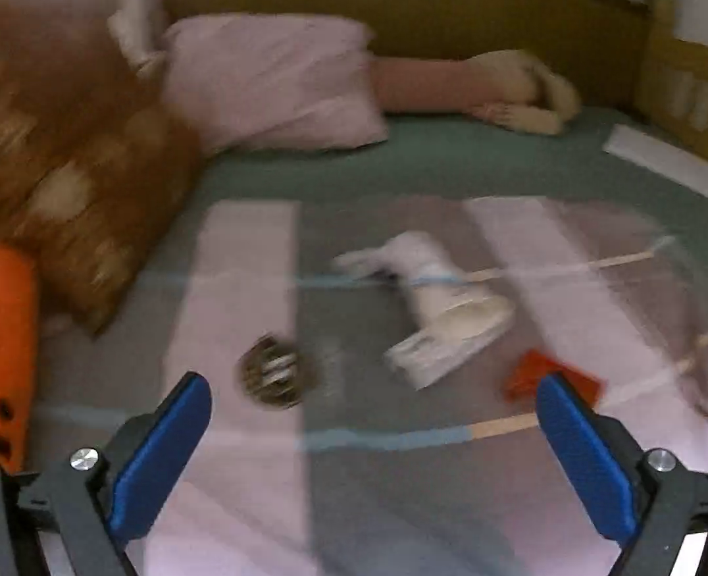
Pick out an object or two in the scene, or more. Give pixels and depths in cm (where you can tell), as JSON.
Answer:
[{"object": "plush toy", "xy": [520, 97], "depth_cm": 95.7}, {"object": "brown patterned cushion", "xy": [60, 182], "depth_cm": 35.7}, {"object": "pink pillow", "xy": [270, 83], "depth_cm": 75.0}, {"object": "flat red wrapper", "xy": [540, 373]}]

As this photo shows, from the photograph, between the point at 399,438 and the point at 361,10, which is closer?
the point at 399,438

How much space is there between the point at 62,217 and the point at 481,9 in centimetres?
137.0

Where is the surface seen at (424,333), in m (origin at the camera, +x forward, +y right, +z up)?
(0.384, 0.068, -0.044)

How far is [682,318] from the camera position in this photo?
0.423 meters

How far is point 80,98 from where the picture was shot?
15.39 inches

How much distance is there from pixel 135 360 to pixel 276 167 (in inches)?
17.98

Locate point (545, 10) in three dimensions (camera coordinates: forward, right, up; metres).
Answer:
(1.095, 0.689, 1.000)

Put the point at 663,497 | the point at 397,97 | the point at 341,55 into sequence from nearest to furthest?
the point at 663,497
the point at 341,55
the point at 397,97

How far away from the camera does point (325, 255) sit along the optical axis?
1.679 feet

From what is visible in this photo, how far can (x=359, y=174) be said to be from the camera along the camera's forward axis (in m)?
0.692

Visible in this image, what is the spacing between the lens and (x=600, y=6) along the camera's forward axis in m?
1.074

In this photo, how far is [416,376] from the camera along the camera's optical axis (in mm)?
355

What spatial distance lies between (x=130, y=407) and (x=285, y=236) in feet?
0.997

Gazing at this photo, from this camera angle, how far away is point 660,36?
42.65 inches

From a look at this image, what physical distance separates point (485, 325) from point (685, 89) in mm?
1576

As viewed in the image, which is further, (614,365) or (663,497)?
(614,365)

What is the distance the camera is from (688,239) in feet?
1.928
